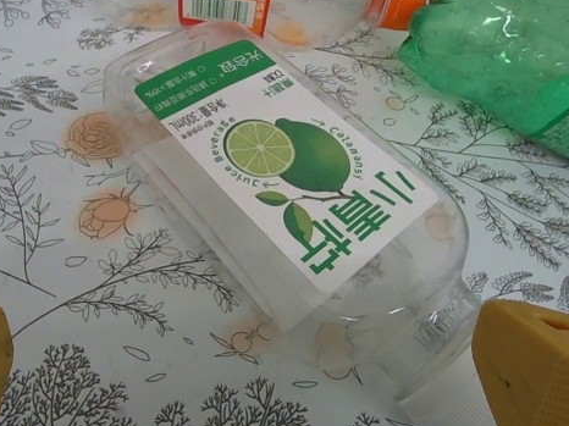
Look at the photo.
Operator: Should a hand pushing the green bottle at x=529, y=51 toward the gripper rest on its right side, camera's view?
Robot: yes
Operator: Seen from the wrist camera, if the green bottle at x=529, y=51 were carried over to a box held by the gripper, which way would the green bottle at x=529, y=51 move, right or left?
Robot: left
